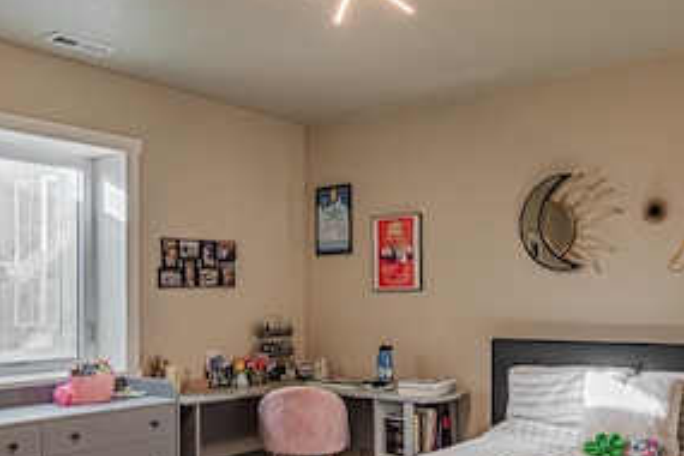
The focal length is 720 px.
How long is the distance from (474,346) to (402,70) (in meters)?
1.68

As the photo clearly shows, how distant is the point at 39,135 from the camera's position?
3827mm

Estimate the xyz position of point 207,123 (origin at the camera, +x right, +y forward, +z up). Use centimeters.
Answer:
(-84, 470, 64)

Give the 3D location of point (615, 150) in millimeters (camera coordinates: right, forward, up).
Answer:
(1484, 3882, 413)

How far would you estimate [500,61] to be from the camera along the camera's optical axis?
3891 mm

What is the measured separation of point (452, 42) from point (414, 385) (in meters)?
1.97

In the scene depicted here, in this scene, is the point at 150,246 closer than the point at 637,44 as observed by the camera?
No

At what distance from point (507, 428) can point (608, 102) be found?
1.84 m

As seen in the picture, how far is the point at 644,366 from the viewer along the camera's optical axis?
3.54 metres

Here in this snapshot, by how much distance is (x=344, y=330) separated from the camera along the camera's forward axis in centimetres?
500

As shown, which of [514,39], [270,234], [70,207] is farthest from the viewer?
[270,234]

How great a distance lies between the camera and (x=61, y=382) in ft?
12.3

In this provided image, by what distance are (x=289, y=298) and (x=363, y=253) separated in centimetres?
65

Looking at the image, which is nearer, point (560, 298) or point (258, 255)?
point (560, 298)

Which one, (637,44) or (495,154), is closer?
(637,44)

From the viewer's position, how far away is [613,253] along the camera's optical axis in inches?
151

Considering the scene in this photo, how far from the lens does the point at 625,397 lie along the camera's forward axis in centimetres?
324

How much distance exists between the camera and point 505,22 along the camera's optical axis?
335 cm

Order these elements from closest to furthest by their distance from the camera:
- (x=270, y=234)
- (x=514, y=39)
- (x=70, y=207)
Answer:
(x=514, y=39) → (x=70, y=207) → (x=270, y=234)

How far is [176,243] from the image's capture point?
14.5ft

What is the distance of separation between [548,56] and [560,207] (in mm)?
825

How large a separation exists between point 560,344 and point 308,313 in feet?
6.51

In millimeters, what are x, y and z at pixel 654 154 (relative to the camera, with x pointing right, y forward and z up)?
(1638, 3746, 375)
